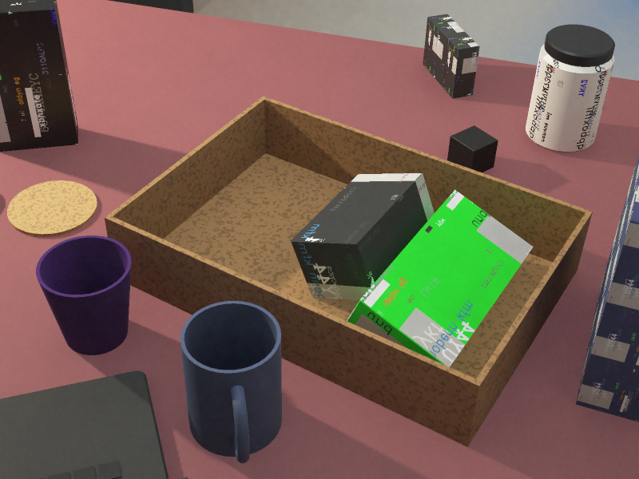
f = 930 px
camera range to the block @ <473, 149> = 103.1cm
the box @ <450, 56> camera range = 116.4cm
the spot at pixel <446, 88> z-depth = 119.4cm
depth at the jar @ <569, 88> = 103.6cm
the mug @ <232, 390> depth (from camera) = 69.5cm
viewer distance to the spot at pixel <275, 342> = 71.4cm
